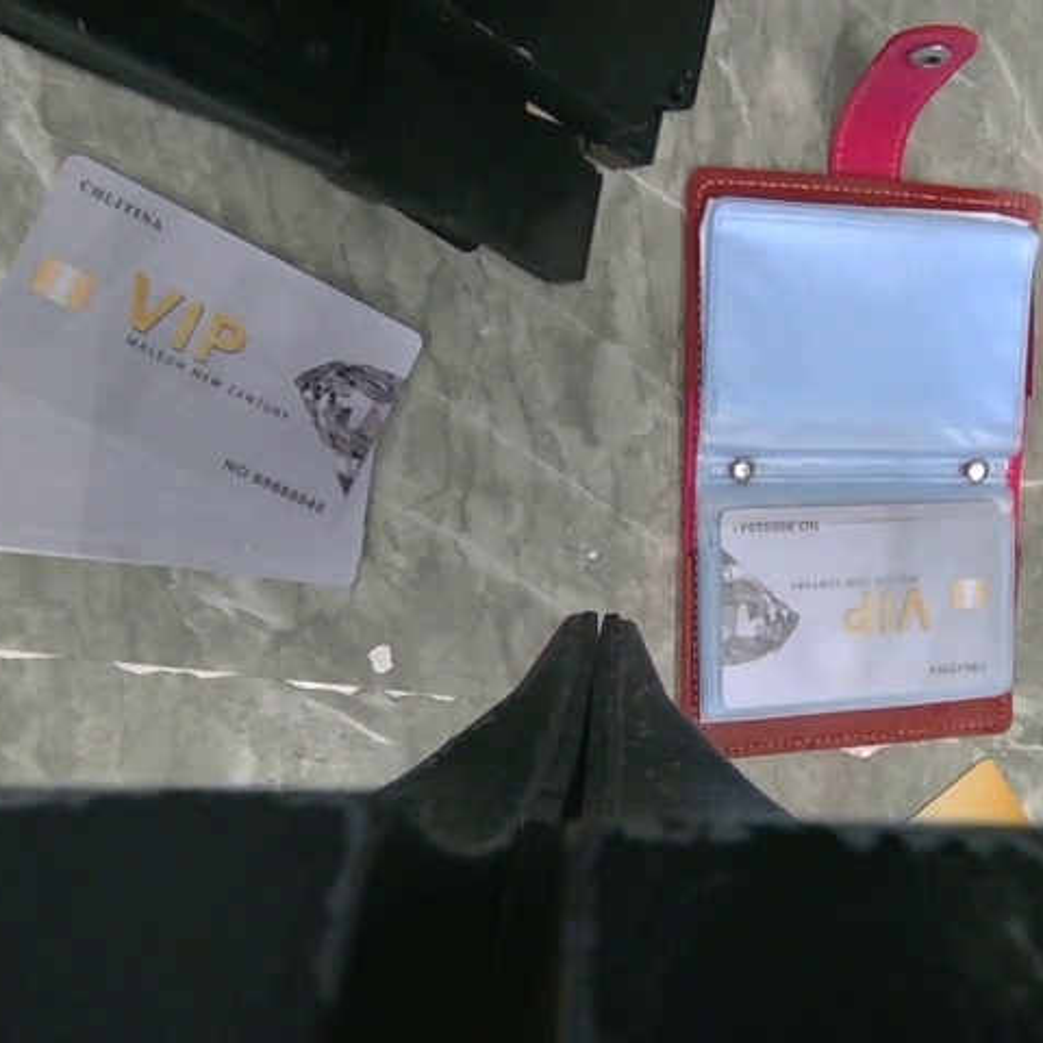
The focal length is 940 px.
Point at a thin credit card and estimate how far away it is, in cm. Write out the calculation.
Position in the image: (865, 587)
Edges: (862, 507), (867, 704)
Size in pixels = √((867 − 862)² + (704 − 507)²) = 197 px
True size ≈ 5.6 cm
Distance from the camera = focal length × true size ÷ size in pixels = 940 × 5.6 ÷ 197 = 26.7 cm
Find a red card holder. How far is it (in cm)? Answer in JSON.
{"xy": [924, 55], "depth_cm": 21.9}
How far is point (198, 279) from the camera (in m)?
0.21
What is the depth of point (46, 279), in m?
0.21
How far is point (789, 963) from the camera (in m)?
0.03
